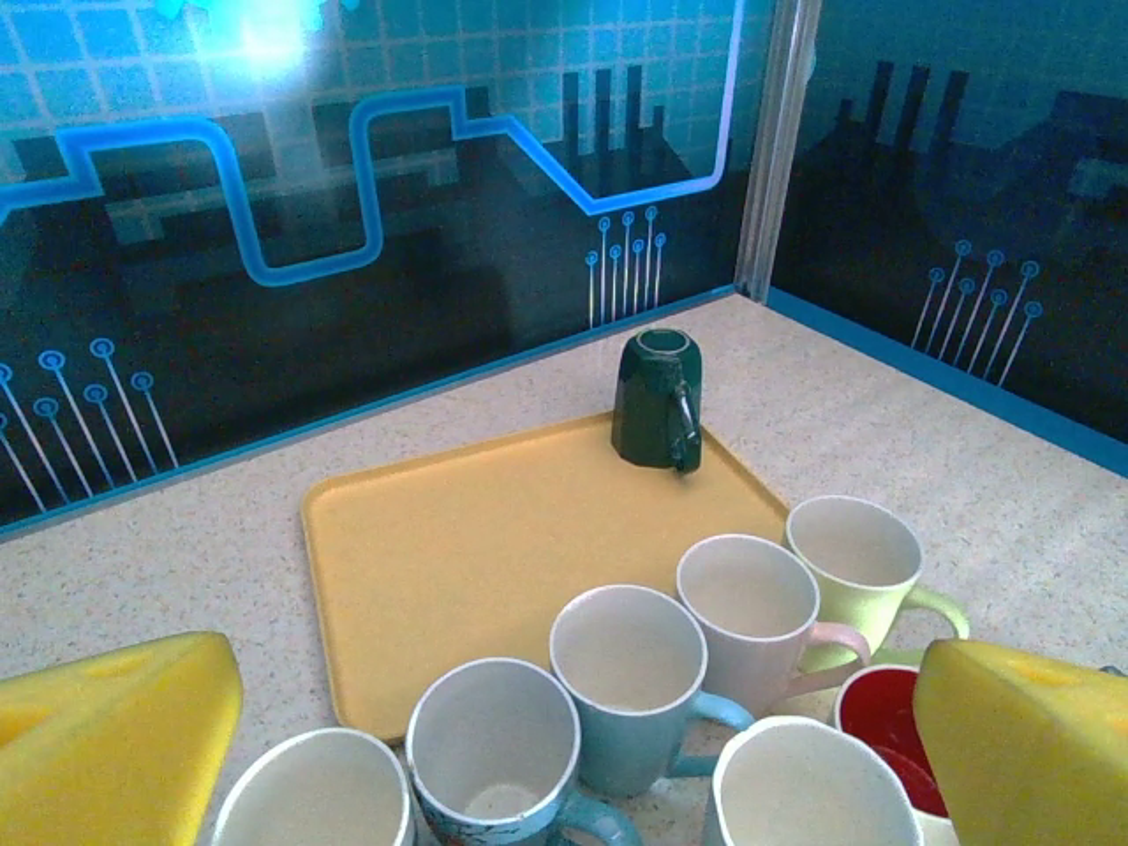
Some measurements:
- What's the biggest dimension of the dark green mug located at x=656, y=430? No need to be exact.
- 0.13 m.
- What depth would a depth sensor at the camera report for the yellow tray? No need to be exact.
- 0.55 m.
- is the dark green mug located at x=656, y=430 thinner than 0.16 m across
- Yes.
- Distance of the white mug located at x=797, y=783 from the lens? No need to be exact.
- 0.32 m.
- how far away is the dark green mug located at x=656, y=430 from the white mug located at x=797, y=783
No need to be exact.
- 0.34 m.
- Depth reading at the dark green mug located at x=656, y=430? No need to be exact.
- 0.62 m.
